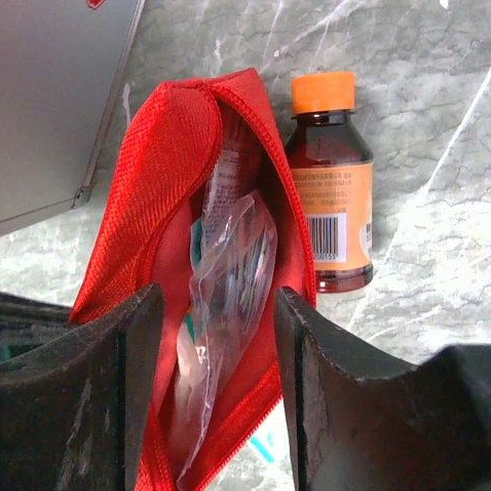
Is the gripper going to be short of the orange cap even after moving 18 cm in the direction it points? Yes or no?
No

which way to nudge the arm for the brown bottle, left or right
Right

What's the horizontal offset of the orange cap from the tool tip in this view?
4.3 cm right

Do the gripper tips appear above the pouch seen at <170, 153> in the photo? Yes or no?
No

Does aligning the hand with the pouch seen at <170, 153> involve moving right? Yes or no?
No

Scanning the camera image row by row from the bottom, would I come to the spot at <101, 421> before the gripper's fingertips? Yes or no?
Yes

